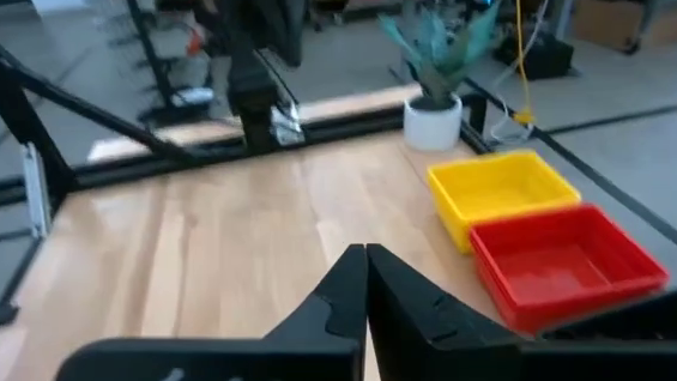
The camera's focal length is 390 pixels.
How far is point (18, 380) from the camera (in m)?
0.417
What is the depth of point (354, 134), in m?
0.743
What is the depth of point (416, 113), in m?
0.657
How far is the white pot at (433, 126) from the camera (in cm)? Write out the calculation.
Real size ≈ 9.4 cm
Opposite edges: (404, 122), (460, 122)
Size in pixels = 460 − 404 = 56 px
Distance = focal length × real size ÷ size in pixels = 390 × 9.4 ÷ 56 = 65.5 cm
